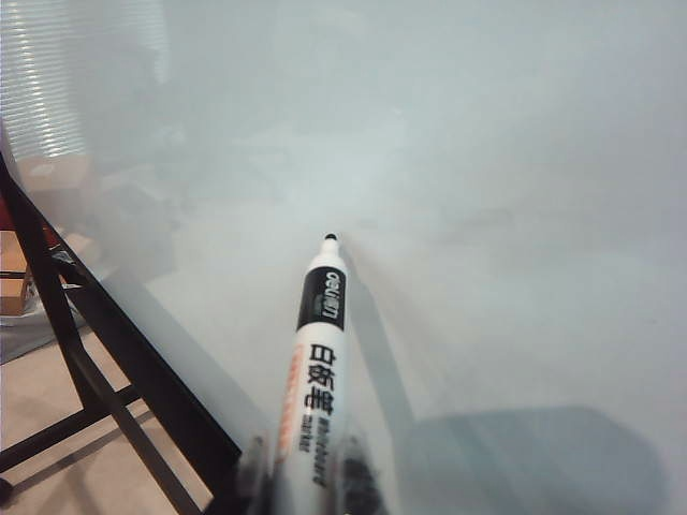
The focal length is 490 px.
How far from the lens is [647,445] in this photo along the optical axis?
13.3cm

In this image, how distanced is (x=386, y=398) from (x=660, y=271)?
13.5cm

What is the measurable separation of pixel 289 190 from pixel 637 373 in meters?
0.153

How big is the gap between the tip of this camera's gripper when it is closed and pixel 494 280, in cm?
8.4

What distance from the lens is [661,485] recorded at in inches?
5.28

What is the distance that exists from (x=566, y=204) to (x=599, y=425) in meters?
0.067

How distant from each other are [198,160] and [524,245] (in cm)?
20.8

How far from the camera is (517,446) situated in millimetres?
171

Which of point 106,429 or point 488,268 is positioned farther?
point 106,429

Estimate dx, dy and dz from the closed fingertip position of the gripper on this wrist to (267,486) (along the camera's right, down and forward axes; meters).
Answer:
(-0.004, 0.001, -0.015)

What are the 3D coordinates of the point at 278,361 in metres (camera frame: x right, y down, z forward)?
(-0.044, 0.065, 0.301)

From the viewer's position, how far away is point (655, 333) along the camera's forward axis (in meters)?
0.121

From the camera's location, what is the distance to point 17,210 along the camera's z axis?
994mm

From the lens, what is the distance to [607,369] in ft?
0.442

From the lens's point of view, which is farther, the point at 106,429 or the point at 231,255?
the point at 106,429

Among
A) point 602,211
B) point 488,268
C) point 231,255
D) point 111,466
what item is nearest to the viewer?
point 602,211

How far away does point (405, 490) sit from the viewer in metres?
0.238

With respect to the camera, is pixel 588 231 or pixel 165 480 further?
pixel 165 480

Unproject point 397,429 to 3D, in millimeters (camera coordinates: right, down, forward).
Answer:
(22, 80, 224)

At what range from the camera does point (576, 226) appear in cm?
12.6

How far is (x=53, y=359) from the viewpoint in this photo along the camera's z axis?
1539 millimetres

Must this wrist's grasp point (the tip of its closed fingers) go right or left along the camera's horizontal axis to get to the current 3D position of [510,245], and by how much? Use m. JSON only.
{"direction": "right", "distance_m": 0.056}

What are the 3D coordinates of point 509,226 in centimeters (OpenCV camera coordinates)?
(4.6, -0.8, 14.2)

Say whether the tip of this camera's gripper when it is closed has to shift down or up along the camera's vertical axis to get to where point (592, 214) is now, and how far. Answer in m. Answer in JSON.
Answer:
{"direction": "up", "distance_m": 0.048}

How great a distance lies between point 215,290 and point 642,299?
0.273 m

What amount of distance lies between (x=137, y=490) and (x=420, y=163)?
131.6 centimetres

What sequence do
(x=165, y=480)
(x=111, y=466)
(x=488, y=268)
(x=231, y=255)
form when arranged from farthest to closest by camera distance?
(x=111, y=466), (x=165, y=480), (x=231, y=255), (x=488, y=268)
